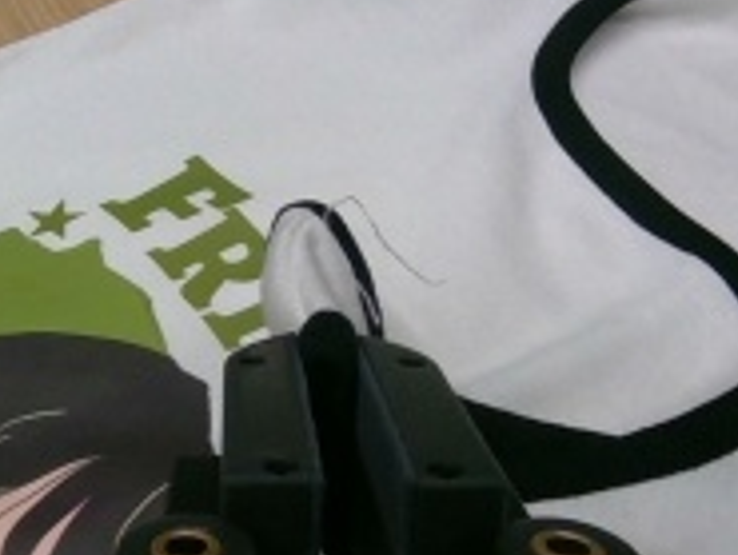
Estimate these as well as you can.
Prompt: Of the two, the black-edged strap fabric seen at x=305, y=265 and the point at x=277, y=165, which is closest to the camera?
Response: The black-edged strap fabric seen at x=305, y=265 is in front.

Prompt: Give me the depth of the point at x=440, y=413. [m]
Response: Roughly 0.088 metres.

Prompt: Who is nearer to the camera, the point at x=668, y=321 or the point at x=197, y=501?
Response: The point at x=197, y=501 is closer to the camera.

Prompt: What distance is the point at x=161, y=97 from the camera at? [m]
Response: 0.232 metres or so.

Prompt: Does the point at x=293, y=361 lie farther from the camera than the point at x=93, y=457? Answer yes or no.
Response: no

